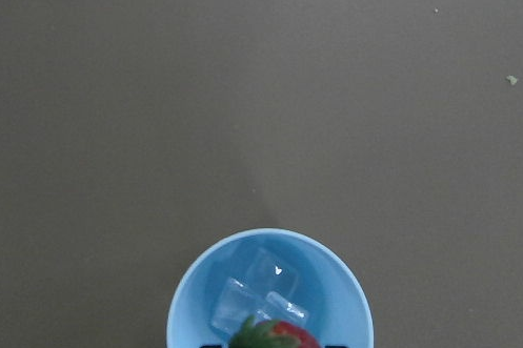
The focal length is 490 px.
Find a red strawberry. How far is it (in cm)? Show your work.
Position in the image: (270, 340)
Opposite edges: (232, 338), (314, 338)
Apparent size = 314 - 232 = 82 px
Actual size ≈ 2.7 cm
Distance = focal length · actual size / apparent size = 490 · 2.7 / 82 = 16.1 cm
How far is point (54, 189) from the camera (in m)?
0.270
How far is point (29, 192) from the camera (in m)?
0.269
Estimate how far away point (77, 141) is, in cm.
27.4
